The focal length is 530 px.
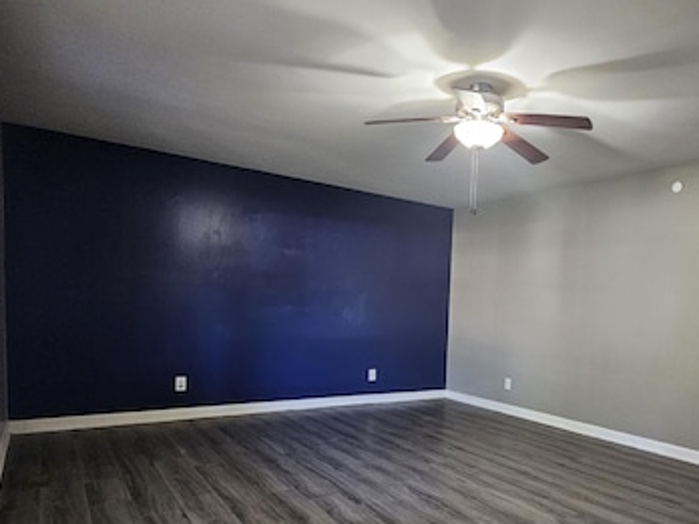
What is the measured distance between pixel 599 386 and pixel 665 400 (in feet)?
2.18

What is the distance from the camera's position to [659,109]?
301 cm

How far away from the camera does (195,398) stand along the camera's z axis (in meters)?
5.23

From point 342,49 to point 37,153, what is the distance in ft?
10.3

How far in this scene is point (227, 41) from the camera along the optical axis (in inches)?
113

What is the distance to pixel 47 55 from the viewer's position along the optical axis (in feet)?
11.0

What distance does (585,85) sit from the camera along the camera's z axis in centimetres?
284

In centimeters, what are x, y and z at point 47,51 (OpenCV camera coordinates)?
(-149, -104, 330)

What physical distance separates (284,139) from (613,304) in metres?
3.11

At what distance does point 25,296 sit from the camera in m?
4.73

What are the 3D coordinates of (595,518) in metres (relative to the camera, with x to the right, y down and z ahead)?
(1.38, 1.45, 2.62)

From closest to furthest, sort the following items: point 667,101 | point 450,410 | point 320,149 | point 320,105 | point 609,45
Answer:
1. point 609,45
2. point 667,101
3. point 320,105
4. point 320,149
5. point 450,410

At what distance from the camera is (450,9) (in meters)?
2.32

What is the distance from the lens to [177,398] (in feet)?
16.9

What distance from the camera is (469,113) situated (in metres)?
2.98

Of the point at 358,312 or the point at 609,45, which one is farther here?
the point at 358,312

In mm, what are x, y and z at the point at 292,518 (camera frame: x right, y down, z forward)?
(-289, 1380, 2781)

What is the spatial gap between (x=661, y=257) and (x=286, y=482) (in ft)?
11.2

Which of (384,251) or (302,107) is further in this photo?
(384,251)

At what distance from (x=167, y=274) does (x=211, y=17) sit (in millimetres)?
2966

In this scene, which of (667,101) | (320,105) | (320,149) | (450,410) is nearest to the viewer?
(667,101)

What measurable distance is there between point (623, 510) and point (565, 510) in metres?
0.36

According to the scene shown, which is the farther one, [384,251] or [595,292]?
[384,251]
